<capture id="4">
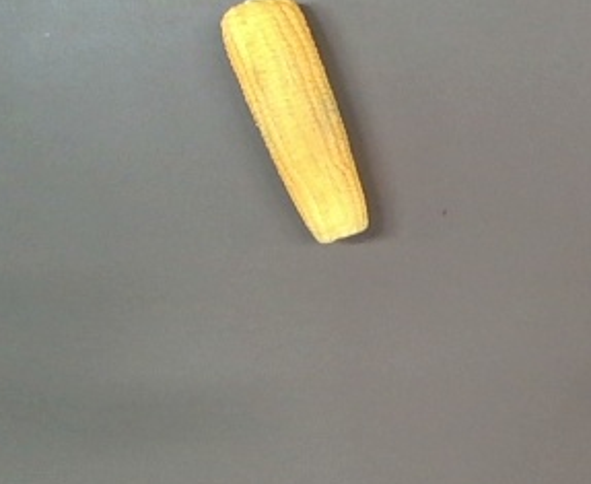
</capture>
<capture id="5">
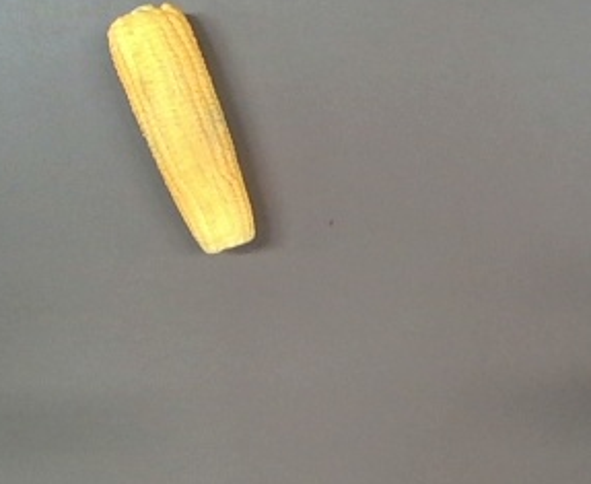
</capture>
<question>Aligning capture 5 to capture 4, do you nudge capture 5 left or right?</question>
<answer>Right.</answer>
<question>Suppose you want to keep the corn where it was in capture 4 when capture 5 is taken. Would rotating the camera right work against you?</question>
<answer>Yes.</answer>
